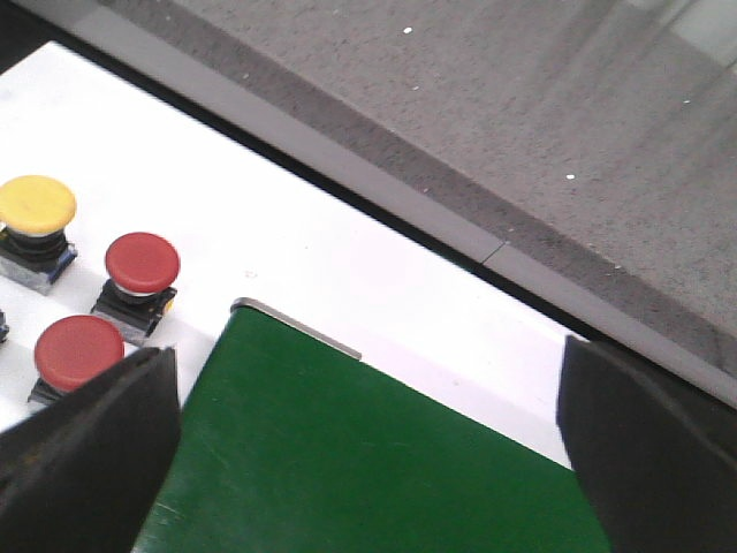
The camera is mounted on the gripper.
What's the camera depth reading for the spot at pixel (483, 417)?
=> 44.2 centimetres
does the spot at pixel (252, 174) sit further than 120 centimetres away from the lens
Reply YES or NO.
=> NO
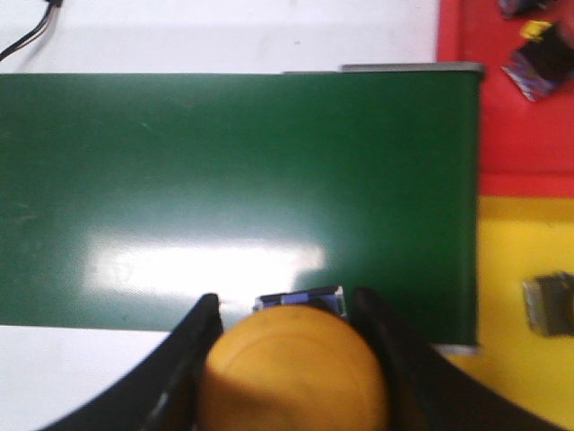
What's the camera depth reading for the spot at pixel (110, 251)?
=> 24.6 centimetres
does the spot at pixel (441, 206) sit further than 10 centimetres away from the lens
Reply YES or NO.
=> YES
